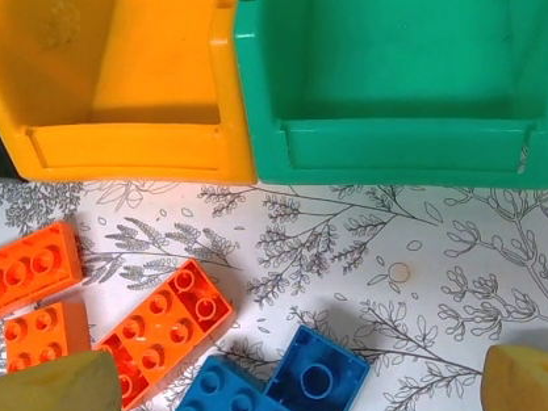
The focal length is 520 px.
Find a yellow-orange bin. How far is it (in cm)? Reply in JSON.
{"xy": [99, 51], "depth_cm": 29.0}
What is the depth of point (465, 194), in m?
0.229
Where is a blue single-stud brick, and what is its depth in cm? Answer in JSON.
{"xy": [318, 380], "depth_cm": 20.2}
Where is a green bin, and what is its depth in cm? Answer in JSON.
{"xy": [419, 5], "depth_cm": 25.8}
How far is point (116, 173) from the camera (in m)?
0.238
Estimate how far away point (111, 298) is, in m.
0.253
